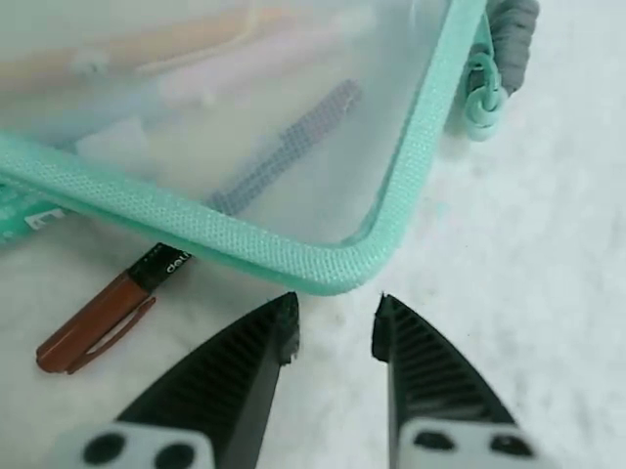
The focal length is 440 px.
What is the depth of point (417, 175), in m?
0.123
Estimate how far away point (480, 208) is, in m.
0.167
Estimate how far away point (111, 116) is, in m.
0.163
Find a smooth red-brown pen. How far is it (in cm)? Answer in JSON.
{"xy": [93, 317], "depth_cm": 14.6}
